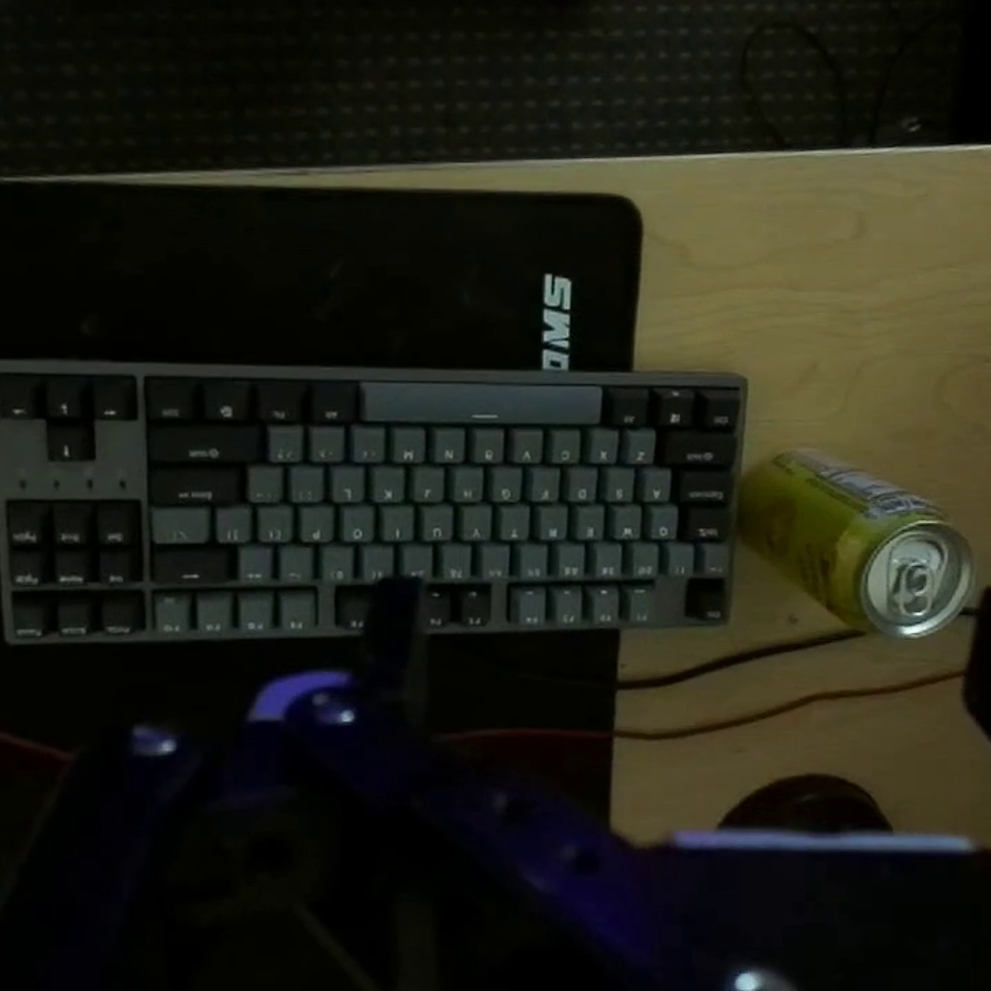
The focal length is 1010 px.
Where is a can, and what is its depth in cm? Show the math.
Position in the image: (848, 541)
Edges: (811, 596), (898, 487)
Apparent span = sqrt((898 - 811)^2 + (596 - 487)^2) = 139 px
Real span ≈ 6.4 cm
Distance from the camera = focal length * real span / apparent span = 1010 * 6.4 / 139 = 46.5 cm
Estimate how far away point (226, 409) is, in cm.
46.6
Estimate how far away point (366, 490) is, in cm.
48.9
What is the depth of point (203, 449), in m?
0.468
